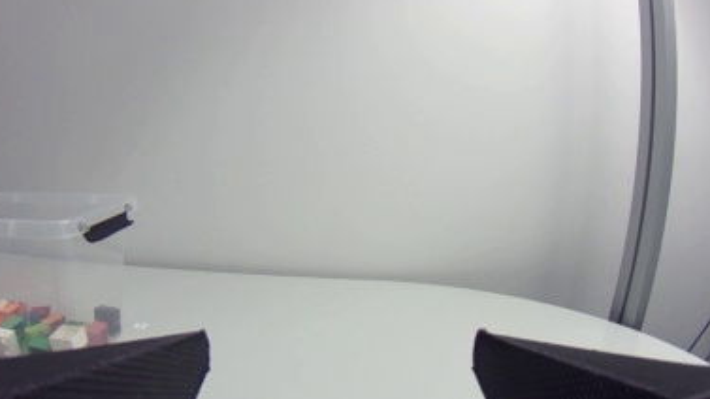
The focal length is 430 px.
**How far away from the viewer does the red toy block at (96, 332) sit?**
approx. 16.6 inches

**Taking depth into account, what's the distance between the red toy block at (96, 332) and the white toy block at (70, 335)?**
approx. 2.2 inches

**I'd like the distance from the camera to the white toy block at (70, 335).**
approx. 14.4 inches

